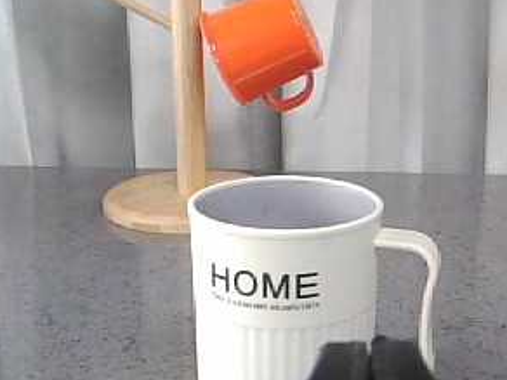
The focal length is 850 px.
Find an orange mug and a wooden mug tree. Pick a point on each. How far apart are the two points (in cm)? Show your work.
Orange mug: at (261, 39), depth ≈ 59.5 cm
Wooden mug tree: at (146, 203), depth ≈ 62.8 cm
Difference across the image ≈ 14.5 cm
Depth difference = 62.8 - 59.5 = 3.3 cm
Straight-line distance = sqrt(difference across the image^2 + depth difference^2) = sqrt(14.5^2 + 3.3^2) = 14.9 cm
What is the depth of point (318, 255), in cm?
33.1
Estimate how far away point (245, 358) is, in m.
0.344
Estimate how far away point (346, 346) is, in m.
0.111
